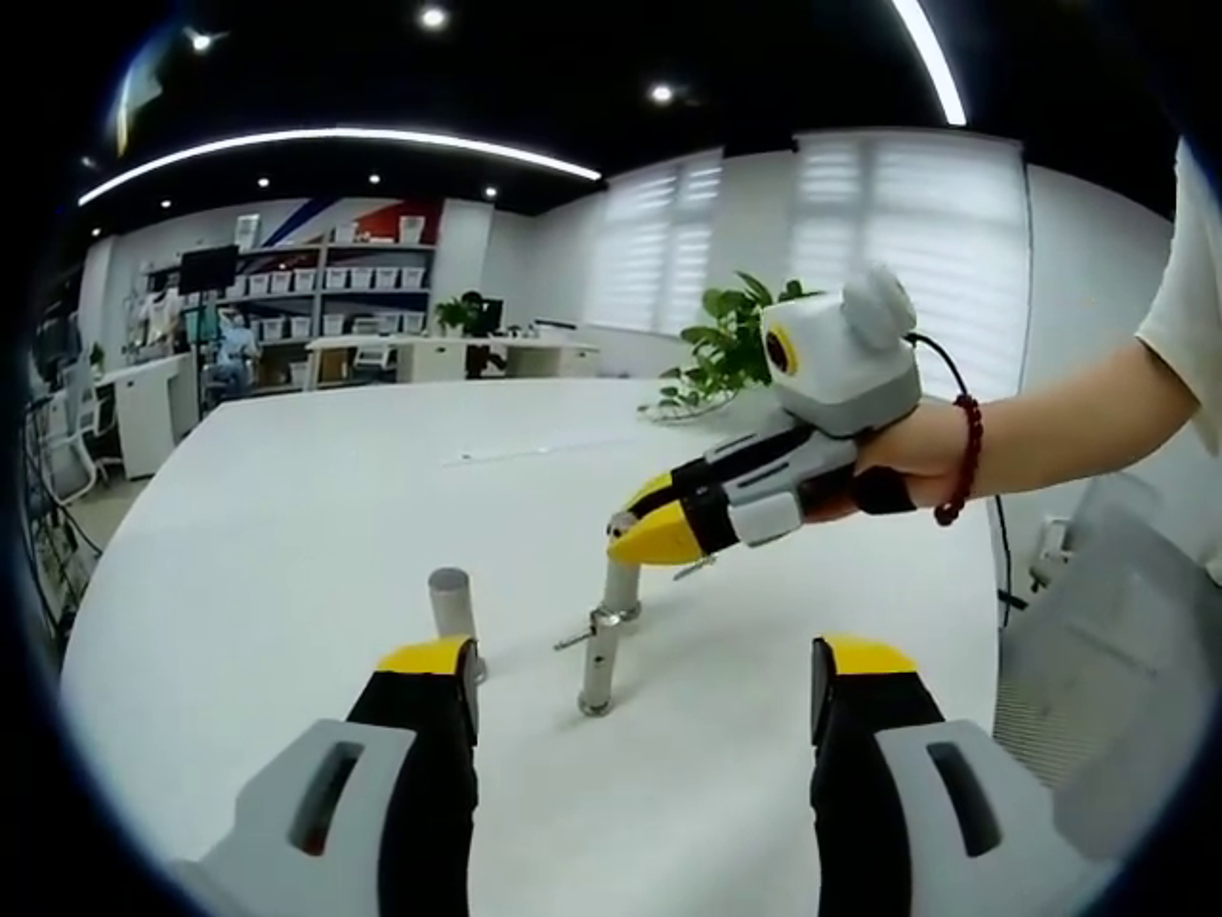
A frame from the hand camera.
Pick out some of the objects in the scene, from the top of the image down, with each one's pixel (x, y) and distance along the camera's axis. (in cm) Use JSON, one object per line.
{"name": "white storage bin", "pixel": [411, 228], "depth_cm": 387.0}
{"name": "white window blind", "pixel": [655, 237], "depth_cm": 338.7}
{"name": "white storage bin", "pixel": [384, 277], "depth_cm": 388.4}
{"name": "green potted plant", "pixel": [728, 352], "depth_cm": 83.6}
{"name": "white desk", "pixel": [419, 358], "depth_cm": 254.5}
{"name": "metal tube", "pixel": [594, 698], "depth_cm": 17.5}

